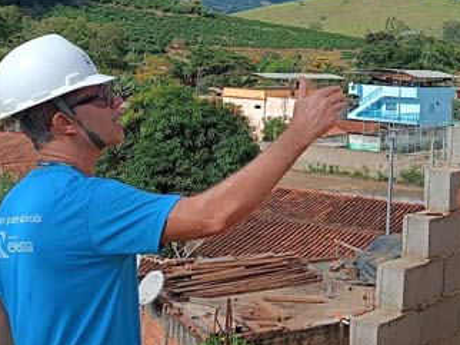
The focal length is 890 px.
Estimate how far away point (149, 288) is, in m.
7.883
